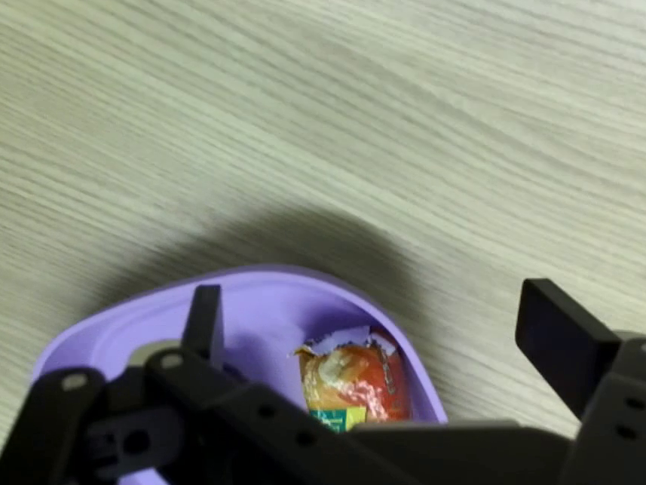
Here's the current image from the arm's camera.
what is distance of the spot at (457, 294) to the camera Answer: 23.2 centimeters
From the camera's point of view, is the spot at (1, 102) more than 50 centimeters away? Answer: No
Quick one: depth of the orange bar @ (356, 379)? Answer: 21.6 centimeters
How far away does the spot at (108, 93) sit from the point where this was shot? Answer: 21.3 centimeters
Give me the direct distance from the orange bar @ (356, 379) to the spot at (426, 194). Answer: 7.6 centimeters
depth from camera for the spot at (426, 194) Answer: 21.7 centimeters
